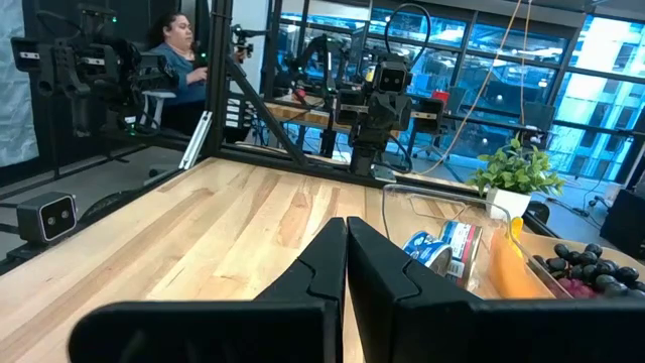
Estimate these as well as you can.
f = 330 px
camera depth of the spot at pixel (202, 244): 431 millimetres
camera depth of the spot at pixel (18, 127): 2137 millimetres
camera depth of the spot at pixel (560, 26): 3950 millimetres
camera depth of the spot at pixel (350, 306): 363 millimetres
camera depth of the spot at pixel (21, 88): 2114 millimetres
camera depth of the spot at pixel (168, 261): 385 millimetres
